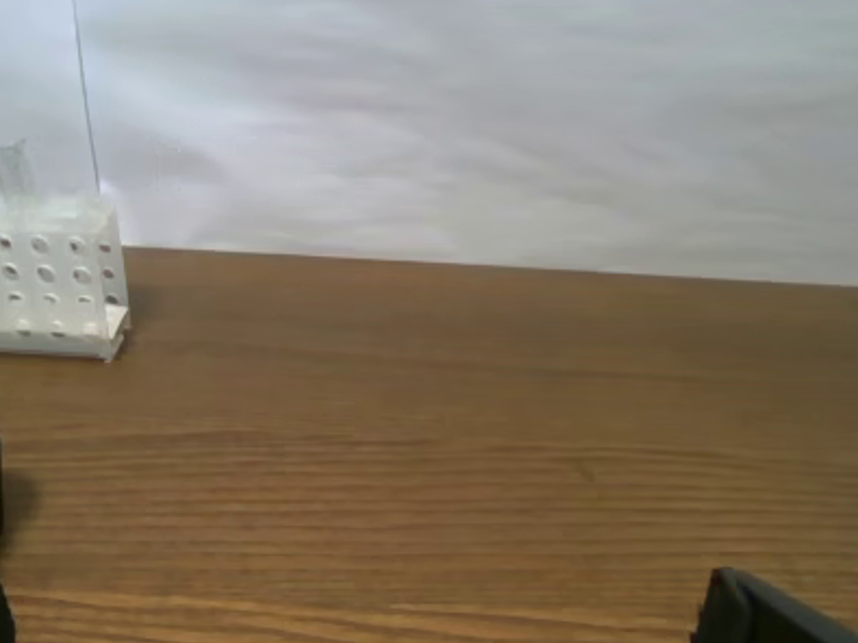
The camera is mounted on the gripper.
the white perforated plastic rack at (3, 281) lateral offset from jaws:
8.7 in to the left
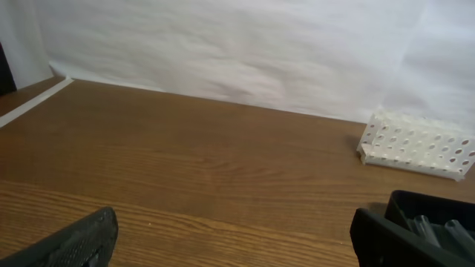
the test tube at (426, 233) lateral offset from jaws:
9.6 in to the right
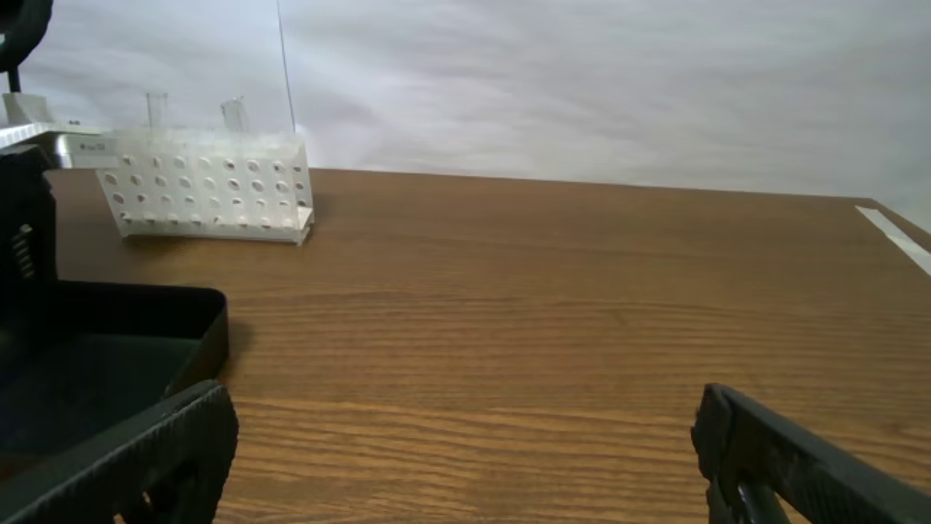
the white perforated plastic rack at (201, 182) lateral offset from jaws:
9.7 in to the left
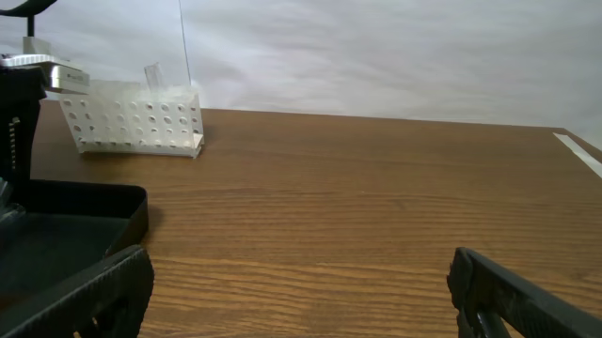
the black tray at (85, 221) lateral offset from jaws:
9.5 in to the left
